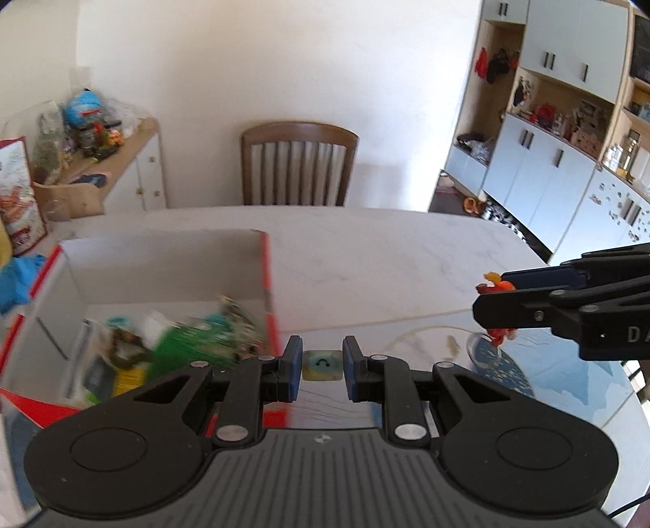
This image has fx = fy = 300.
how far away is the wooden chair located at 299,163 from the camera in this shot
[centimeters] 117.4 centimeters
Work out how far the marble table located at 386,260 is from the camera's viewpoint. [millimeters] 519 millimeters
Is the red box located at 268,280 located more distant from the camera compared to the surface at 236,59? No
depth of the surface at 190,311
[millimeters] 375 millimeters
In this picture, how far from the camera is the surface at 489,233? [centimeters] 66.0 centimeters
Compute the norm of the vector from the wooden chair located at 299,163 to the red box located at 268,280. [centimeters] 99.5 centimeters
